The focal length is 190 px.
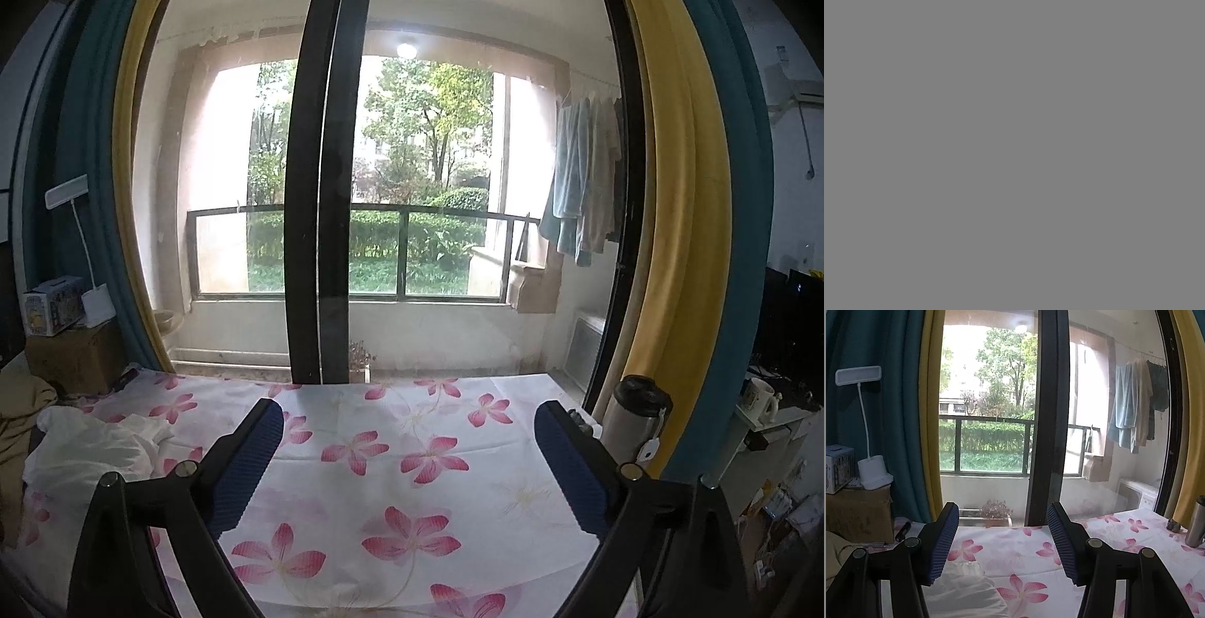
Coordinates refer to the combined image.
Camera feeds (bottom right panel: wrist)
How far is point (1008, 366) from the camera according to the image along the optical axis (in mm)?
598

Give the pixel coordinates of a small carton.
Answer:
[827, 471]

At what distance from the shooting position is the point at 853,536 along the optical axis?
327mm

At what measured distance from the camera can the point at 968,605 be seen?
23.3cm

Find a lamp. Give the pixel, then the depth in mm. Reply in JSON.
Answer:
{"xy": [874, 470], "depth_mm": 457}

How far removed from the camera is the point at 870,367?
0.371 metres

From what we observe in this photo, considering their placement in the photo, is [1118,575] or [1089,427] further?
[1089,427]

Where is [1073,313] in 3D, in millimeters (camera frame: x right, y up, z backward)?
(254, 618, -581)

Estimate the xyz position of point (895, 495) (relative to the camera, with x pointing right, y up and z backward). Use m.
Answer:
(-0.361, -0.099, -0.493)

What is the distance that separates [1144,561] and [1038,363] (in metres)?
0.629

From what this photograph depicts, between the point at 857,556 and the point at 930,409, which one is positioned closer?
the point at 857,556

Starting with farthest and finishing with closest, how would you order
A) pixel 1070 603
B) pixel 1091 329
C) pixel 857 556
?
pixel 1091 329 → pixel 1070 603 → pixel 857 556

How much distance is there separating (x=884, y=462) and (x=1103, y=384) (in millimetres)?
885

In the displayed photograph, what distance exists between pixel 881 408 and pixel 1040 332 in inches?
22.32

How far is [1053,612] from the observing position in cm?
27.2

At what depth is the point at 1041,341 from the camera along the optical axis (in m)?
0.543

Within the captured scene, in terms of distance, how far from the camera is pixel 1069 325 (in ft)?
1.836

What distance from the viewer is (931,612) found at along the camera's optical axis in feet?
0.663

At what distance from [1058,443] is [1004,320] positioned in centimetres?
48.5

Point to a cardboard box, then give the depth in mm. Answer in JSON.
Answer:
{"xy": [848, 516], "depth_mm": 318}
